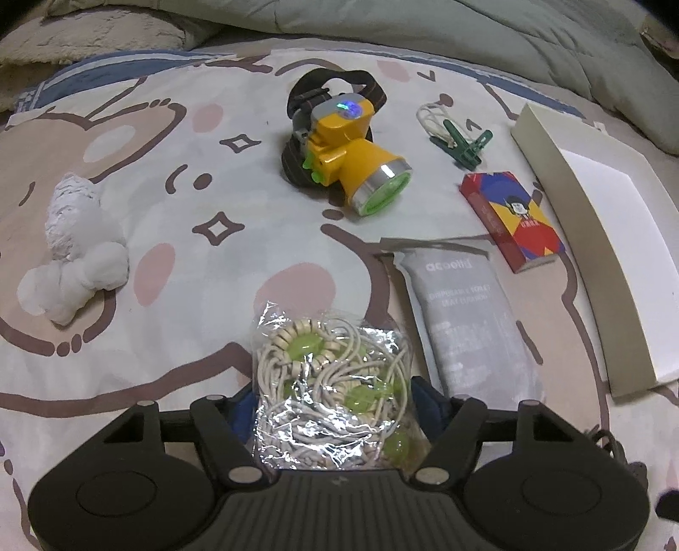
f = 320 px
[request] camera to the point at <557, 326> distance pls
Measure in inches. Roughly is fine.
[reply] 8 inches
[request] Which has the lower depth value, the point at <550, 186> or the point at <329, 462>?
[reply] The point at <329, 462>
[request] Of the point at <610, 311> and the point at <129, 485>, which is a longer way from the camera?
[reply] The point at <610, 311>
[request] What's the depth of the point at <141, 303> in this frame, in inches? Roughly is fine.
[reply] 7 inches
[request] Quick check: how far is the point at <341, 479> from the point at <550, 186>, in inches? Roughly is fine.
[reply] 13 inches
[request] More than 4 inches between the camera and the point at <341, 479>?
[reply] No
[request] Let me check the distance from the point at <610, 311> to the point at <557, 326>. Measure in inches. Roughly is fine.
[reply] 2 inches
